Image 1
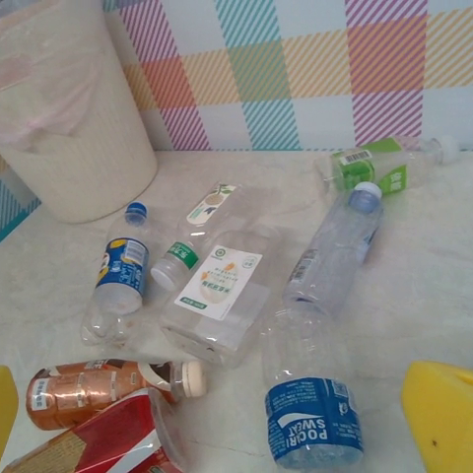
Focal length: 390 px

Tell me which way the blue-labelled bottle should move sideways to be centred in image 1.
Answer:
right
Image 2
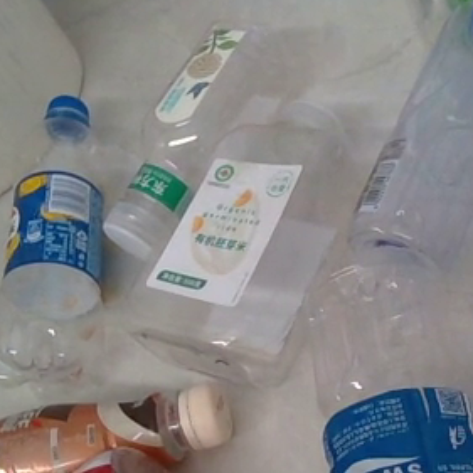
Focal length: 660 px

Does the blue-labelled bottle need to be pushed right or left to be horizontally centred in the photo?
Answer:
right
